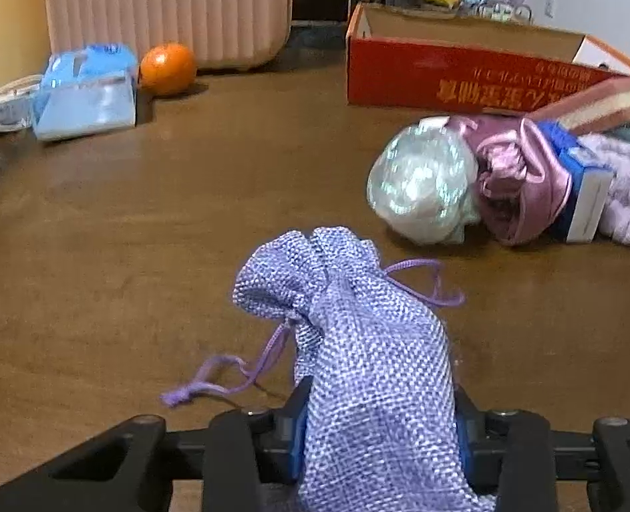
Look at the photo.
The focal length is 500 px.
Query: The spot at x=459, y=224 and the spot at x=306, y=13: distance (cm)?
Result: about 477.7 centimeters
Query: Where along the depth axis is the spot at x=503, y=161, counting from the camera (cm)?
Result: about 24.8 centimeters
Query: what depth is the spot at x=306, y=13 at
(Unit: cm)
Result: about 444.1 centimeters
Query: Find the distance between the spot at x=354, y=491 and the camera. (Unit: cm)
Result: about 10.0 centimeters
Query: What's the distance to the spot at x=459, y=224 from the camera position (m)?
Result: about 0.271 meters
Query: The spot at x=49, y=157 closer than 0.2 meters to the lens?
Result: no
